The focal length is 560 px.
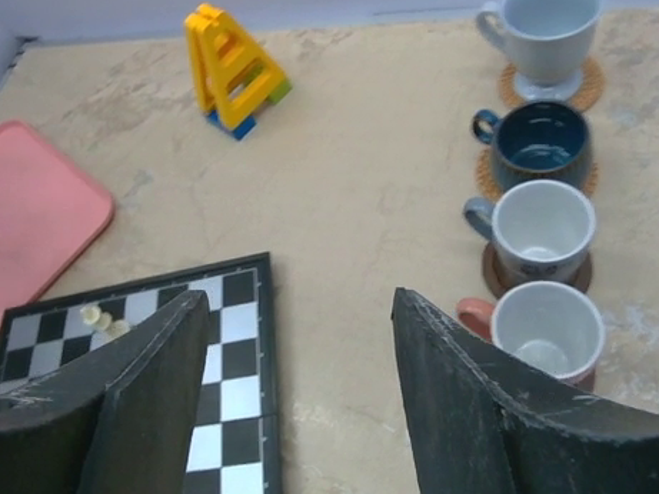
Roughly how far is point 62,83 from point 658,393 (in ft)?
2.741

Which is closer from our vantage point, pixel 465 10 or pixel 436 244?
pixel 436 244

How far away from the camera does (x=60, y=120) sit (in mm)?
776

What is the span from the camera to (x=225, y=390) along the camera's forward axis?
49.5 centimetres

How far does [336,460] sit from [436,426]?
38.9 cm

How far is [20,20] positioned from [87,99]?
25.7 cm

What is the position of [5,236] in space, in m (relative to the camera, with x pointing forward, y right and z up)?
(0.688, -0.410, 0.013)

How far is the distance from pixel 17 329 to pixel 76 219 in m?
0.149

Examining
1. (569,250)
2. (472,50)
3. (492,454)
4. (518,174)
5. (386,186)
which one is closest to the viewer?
(492,454)

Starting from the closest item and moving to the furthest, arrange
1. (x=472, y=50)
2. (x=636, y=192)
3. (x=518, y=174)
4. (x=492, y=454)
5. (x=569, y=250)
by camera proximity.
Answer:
(x=492, y=454), (x=569, y=250), (x=518, y=174), (x=636, y=192), (x=472, y=50)

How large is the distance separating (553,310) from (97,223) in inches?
19.91

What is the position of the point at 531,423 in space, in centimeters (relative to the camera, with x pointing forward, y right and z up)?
(6.2, 2.2, -1.9)

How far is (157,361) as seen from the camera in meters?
0.100

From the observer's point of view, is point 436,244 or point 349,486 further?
point 436,244

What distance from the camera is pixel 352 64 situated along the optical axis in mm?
673

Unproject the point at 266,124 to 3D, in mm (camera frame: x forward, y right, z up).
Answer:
(663, -75, 145)

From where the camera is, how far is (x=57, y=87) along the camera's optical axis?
0.818 meters

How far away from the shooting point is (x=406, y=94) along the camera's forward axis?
628 millimetres

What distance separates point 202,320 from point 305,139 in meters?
0.514

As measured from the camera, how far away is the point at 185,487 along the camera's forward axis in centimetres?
46.4

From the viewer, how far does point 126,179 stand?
2.242 feet

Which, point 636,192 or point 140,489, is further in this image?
point 636,192

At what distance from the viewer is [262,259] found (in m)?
0.550
